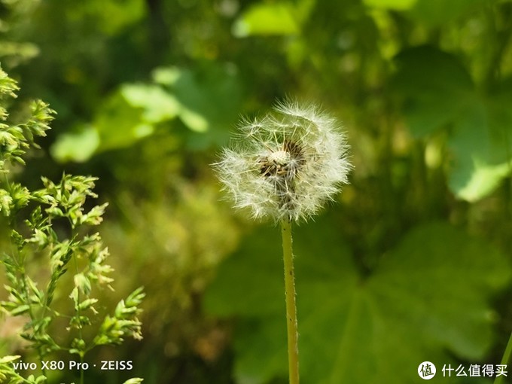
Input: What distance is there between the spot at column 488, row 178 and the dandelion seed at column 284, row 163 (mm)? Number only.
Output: 140
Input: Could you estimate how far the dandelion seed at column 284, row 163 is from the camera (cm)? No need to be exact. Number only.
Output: 27
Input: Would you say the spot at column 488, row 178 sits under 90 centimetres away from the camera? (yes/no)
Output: Yes.
